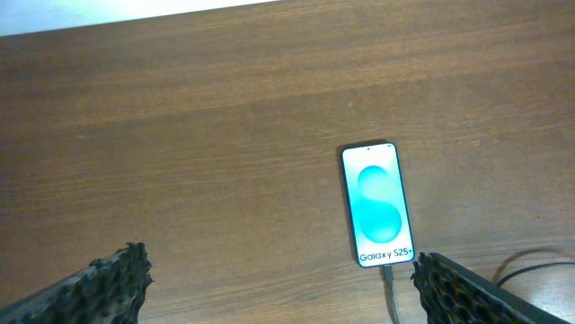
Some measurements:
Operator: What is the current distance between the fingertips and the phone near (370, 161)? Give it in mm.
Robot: 322 millimetres
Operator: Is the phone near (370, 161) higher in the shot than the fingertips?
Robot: yes
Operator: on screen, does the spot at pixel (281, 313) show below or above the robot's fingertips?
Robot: below
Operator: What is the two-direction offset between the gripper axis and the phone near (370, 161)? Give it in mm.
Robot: right 112 millimetres / down 100 millimetres
